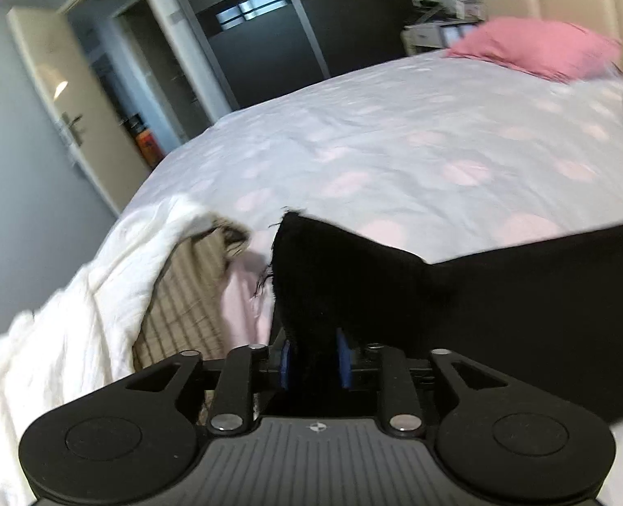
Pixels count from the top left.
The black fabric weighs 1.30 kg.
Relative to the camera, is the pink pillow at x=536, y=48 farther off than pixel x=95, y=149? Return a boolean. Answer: False
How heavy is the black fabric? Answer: 1.30 kg
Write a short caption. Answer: A gripper handles dark fabric next to a bed with a pale, spotted cover.
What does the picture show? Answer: A black two-fingered gripper is at a piece of black fabric beside a bed in a bedroom, with other cloths piled to the left.
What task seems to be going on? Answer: The gripper seems to be picking up or handling a piece of black cloth, perhaps to fold or tidy it.
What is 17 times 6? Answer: 17 times 6 is 102.
